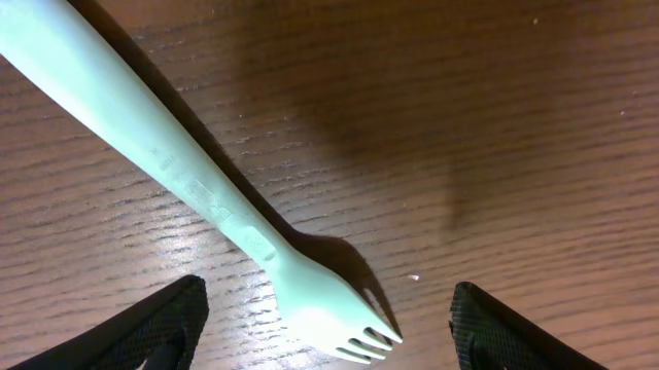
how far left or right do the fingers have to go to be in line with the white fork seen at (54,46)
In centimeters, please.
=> Something like 6.9 centimeters left.
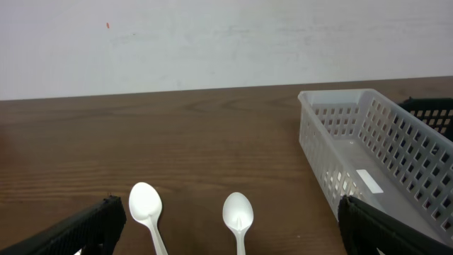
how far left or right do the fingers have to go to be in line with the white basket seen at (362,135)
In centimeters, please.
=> Something like 22.8 centimeters right.
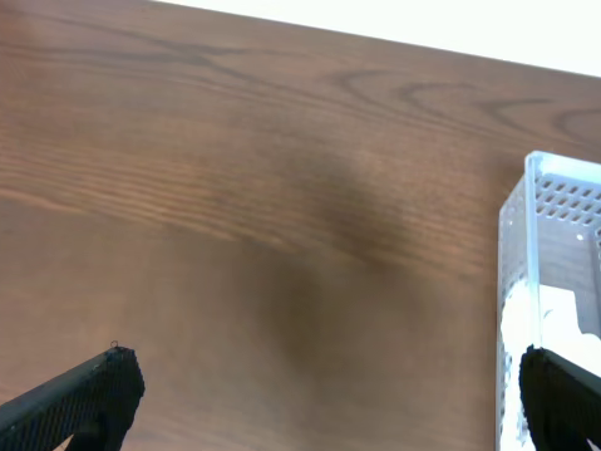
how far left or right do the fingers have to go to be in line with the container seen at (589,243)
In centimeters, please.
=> Something like 28.7 centimeters right.
